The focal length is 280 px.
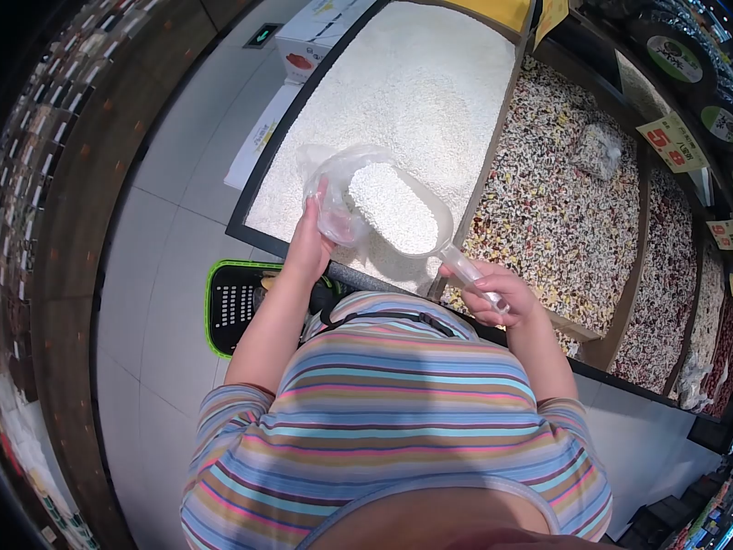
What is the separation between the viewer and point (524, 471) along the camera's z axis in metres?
0.145

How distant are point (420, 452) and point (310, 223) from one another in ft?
0.980

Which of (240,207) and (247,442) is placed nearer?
(247,442)

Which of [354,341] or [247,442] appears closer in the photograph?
[247,442]

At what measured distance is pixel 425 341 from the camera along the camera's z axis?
0.281 metres

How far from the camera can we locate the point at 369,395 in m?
0.223

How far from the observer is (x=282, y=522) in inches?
4.86

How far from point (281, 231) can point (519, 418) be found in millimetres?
463

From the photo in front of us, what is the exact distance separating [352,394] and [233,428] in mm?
110

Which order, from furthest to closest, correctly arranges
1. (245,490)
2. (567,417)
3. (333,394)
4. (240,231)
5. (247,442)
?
1. (240,231)
2. (567,417)
3. (333,394)
4. (247,442)
5. (245,490)

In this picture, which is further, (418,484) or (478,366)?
(478,366)

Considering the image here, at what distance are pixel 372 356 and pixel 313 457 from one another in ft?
0.364

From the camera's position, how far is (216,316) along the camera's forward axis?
973 mm

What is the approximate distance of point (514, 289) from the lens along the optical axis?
31.7 centimetres

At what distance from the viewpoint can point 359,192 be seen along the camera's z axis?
0.390 meters

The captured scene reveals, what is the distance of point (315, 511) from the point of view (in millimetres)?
128

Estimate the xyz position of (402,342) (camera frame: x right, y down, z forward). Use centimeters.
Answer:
(3.5, 6.6, 27.1)

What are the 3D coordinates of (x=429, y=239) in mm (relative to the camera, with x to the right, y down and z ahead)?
(91, -51, 401)

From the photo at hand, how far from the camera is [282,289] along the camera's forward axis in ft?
1.214

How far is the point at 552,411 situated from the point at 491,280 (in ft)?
0.632

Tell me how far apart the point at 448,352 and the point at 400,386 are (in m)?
0.065

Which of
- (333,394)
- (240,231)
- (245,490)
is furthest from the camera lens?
(240,231)

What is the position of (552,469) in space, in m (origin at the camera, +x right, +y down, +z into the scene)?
(0.146, 0.156, 0.148)
